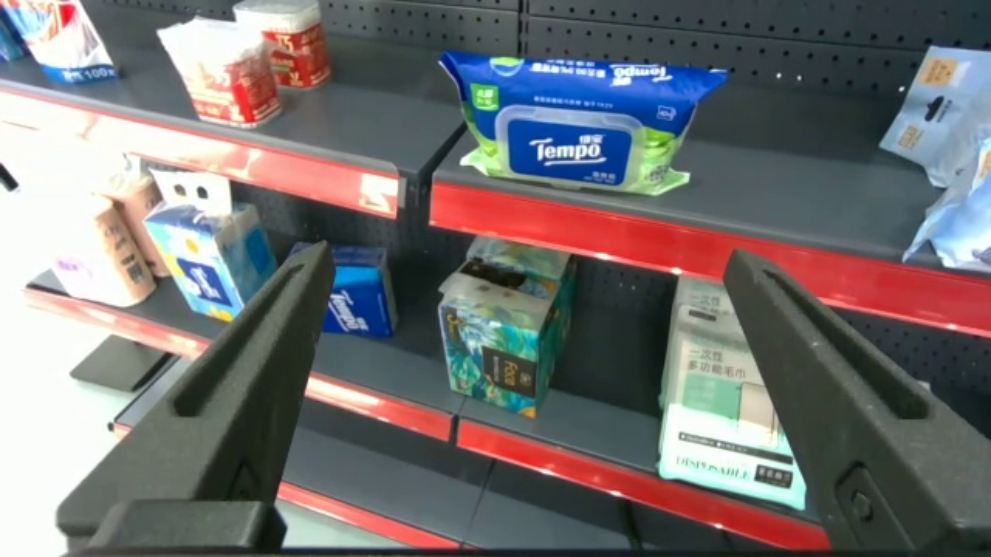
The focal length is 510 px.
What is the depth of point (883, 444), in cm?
7.4
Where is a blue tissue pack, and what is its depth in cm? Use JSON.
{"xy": [363, 302], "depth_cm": 72.2}
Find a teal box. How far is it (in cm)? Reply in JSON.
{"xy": [214, 248], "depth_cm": 68.3}
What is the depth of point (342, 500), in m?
0.924
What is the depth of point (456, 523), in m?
0.893
